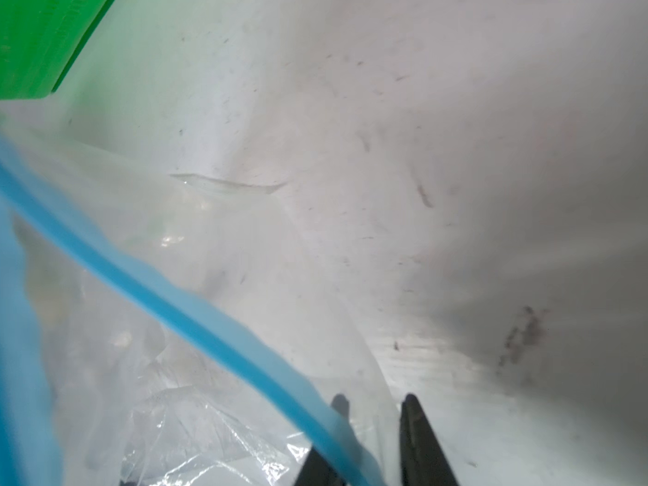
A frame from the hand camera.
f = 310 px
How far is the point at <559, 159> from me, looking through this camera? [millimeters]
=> about 78 mm
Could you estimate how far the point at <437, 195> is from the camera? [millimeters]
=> about 103 mm
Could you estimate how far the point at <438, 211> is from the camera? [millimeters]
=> about 104 mm
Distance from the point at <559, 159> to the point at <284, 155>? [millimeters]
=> about 110 mm
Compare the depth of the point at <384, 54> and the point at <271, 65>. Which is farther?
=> the point at <271, 65>
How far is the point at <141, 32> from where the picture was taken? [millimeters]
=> about 219 mm
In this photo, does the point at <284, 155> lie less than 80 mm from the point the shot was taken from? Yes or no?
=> no
